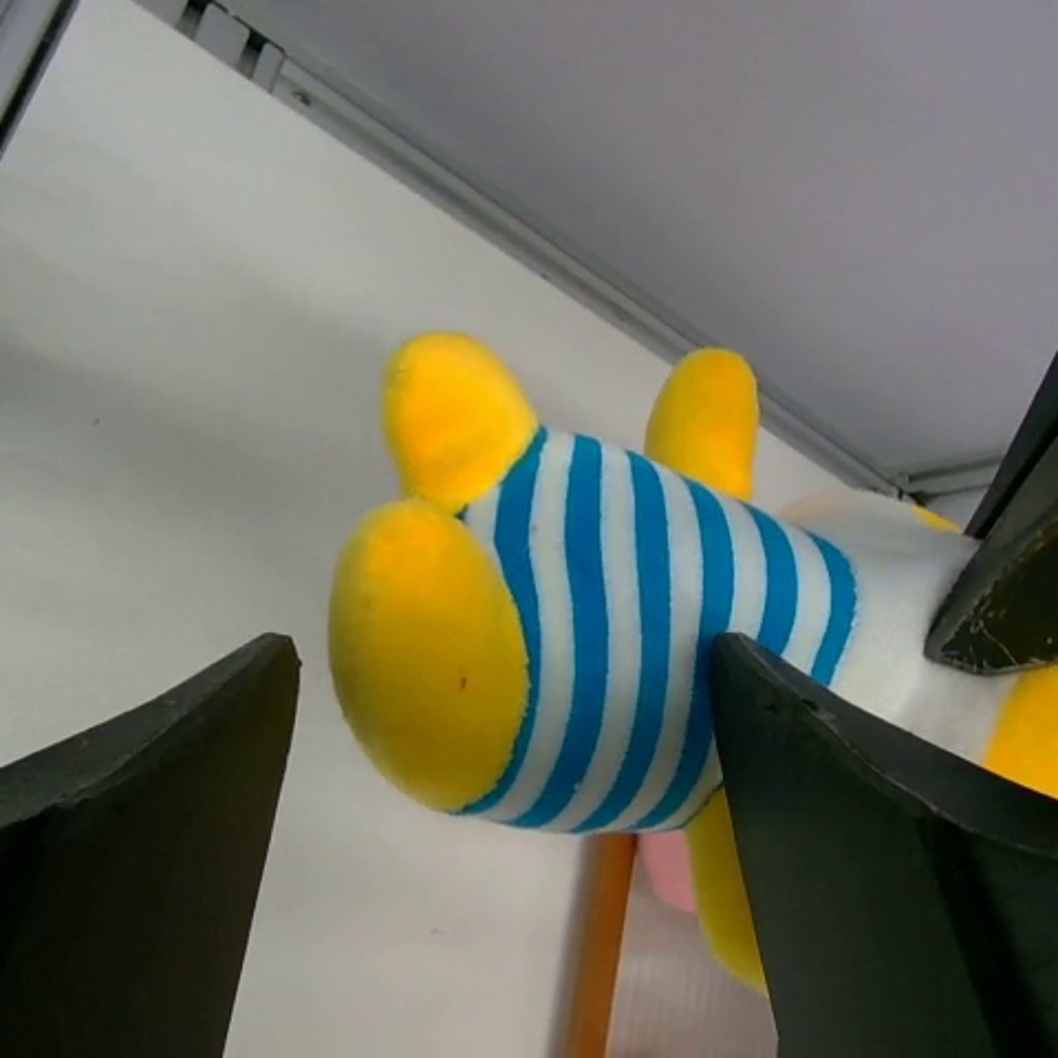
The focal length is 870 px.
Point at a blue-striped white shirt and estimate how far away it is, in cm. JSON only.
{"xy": [627, 560], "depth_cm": 14.0}
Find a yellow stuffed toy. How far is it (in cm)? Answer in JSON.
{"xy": [530, 611], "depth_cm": 13.2}
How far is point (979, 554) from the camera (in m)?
0.149
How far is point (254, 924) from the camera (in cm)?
34.3
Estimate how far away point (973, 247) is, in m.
0.518
